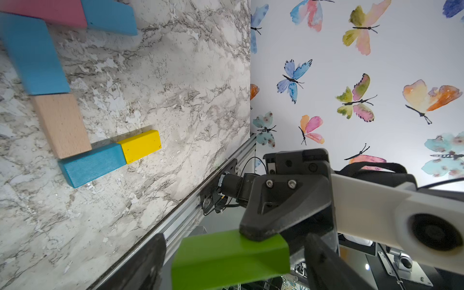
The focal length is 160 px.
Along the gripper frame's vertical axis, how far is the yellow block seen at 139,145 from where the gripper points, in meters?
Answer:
down 0.021
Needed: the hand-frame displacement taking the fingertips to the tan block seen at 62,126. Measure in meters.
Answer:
left 0.178; up 0.031; forward 0.098
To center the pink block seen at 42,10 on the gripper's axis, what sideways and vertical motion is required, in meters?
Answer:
left 0.171; up 0.125
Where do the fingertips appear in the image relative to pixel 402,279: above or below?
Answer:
Above
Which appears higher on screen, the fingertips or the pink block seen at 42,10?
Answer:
The pink block seen at 42,10
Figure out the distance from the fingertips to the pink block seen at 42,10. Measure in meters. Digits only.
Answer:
0.244
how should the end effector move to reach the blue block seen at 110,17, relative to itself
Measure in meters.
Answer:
left 0.145; up 0.130; forward 0.173
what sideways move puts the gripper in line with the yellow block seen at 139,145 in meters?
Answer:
left 0.144
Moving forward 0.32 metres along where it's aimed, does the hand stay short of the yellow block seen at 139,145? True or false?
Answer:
False
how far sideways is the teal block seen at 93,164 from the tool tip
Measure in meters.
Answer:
left 0.172
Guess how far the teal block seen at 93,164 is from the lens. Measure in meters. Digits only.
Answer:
0.199
